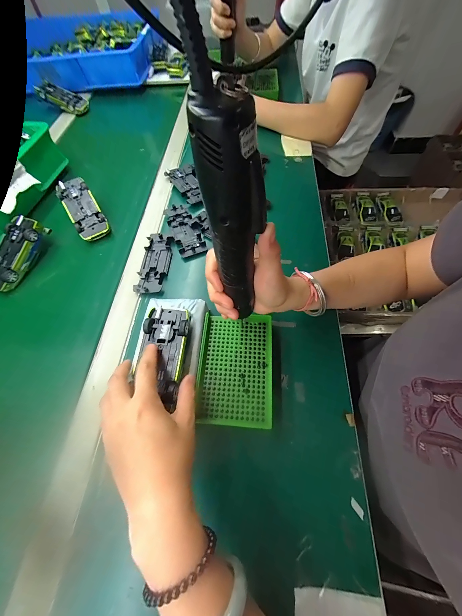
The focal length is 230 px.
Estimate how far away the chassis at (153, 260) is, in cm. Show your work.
Endpoints: (161, 233), (142, 294)
Physical span ≈ 10.8 cm
Apparent span = √((161 − 142)² + (294 − 233)²) = 64 px
Depth = focal length × physical span / apparent span = 230 × 10.8 / 64 = 38.8 cm
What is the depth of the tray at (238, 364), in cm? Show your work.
Endpoints: (251, 316), (251, 428)
Physical span ≈ 14.6 cm
Apparent span = 428 − 316 = 112 px
Depth = focal length × physical span / apparent span = 230 × 14.6 / 112 = 30.0 cm
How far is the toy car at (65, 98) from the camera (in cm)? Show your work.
Endpoints: (34, 88), (89, 108)
Physical span ≈ 16.8 cm
Apparent span = √((89 − 34)² + (108 − 88)²) = 59 px
Depth = focal length × physical span / apparent span = 230 × 16.8 / 59 = 65.5 cm
